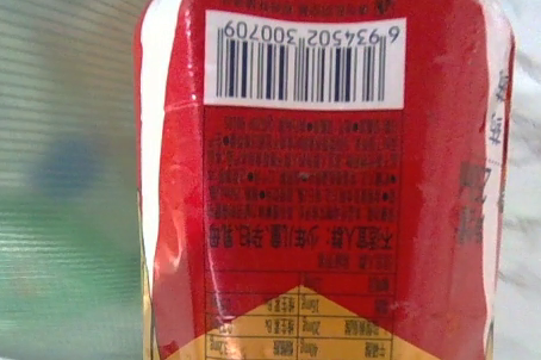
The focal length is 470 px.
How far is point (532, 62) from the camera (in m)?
0.349
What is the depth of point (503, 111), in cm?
6.1
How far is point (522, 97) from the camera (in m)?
0.337
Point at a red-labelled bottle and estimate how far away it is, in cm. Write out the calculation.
Pixel: (324, 237)
Endpoints: (141, 230), (501, 230)
Size in pixels = 501 - 141 = 360 px
Actual size ≈ 4.8 cm
Depth = focal length * actual size / size in pixels = 470 * 4.8 / 360 = 6.3 cm
